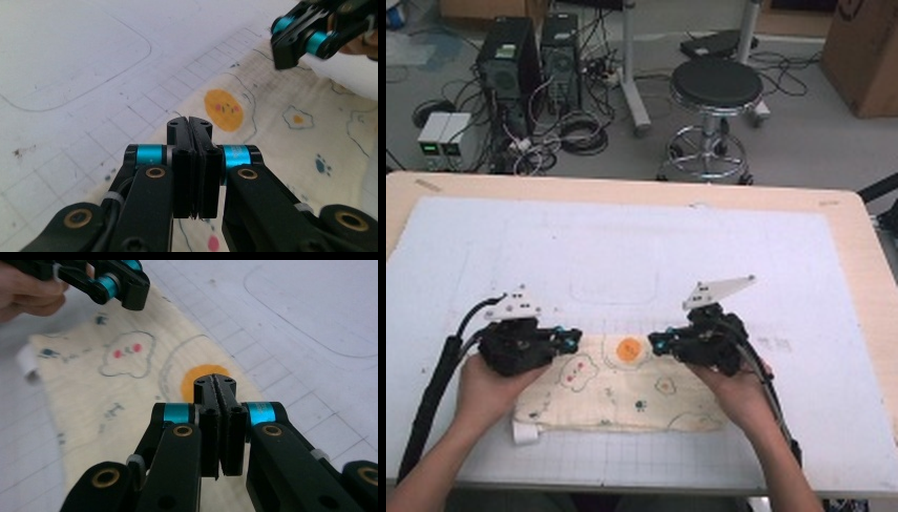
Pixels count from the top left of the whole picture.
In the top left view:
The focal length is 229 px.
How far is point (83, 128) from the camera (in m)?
0.161
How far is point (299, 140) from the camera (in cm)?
19.5
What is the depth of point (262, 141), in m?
0.186
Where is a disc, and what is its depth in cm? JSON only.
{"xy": [226, 109], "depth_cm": 19.9}
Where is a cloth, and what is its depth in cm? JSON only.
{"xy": [309, 137], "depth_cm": 20.0}
